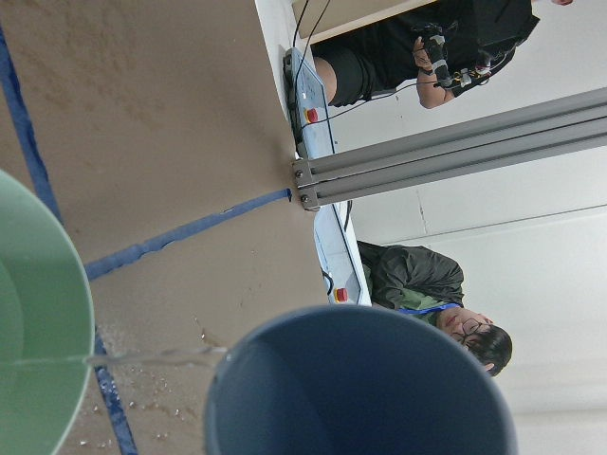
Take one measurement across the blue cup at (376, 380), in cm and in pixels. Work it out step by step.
Actual size: about 9.8 cm
Endpoints: (213, 380), (491, 380)
Apparent size = 491 - 213 = 278 px
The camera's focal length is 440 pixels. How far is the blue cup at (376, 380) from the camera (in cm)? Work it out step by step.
Distance = focal length * actual size / apparent size = 440 * 9.8 / 278 = 15.5 cm
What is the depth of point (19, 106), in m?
0.221
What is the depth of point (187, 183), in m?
0.350
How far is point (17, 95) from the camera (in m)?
0.221
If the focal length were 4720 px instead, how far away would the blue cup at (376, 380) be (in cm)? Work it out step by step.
Distance = focal length * actual size / apparent size = 4720 * 9.8 / 278 = 166.4 cm
